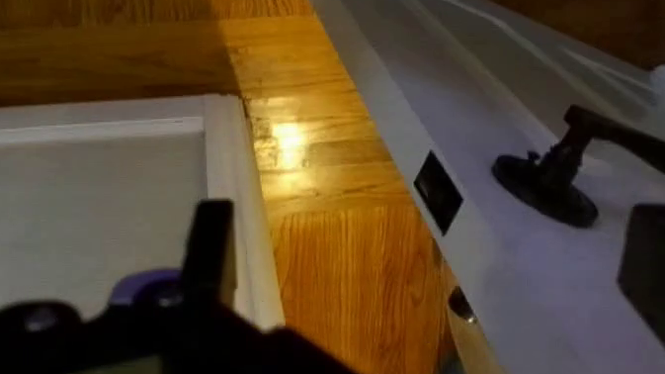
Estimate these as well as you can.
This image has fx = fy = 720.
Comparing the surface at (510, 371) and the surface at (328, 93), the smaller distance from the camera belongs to the surface at (510, 371).
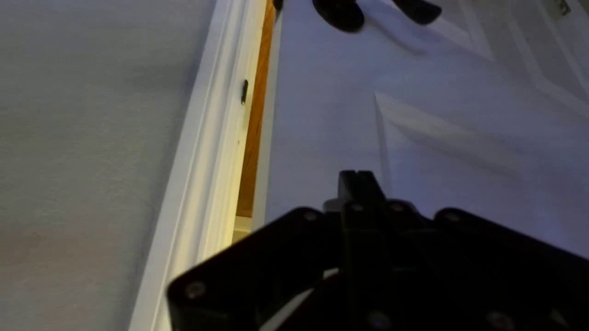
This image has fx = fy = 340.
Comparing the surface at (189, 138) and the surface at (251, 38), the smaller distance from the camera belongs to the surface at (189, 138).
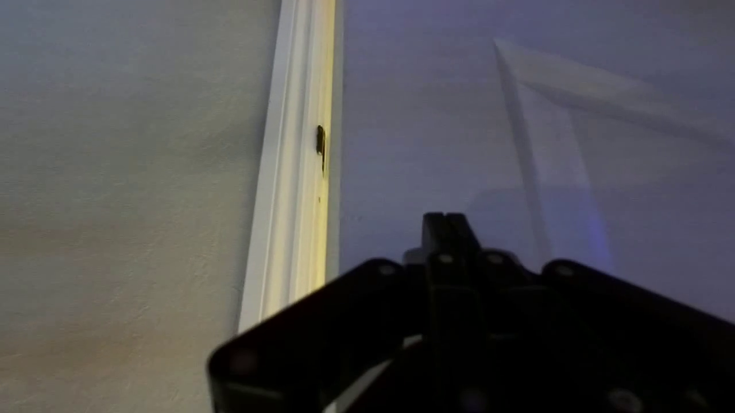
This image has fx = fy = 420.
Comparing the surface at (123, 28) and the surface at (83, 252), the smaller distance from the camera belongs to the surface at (83, 252).
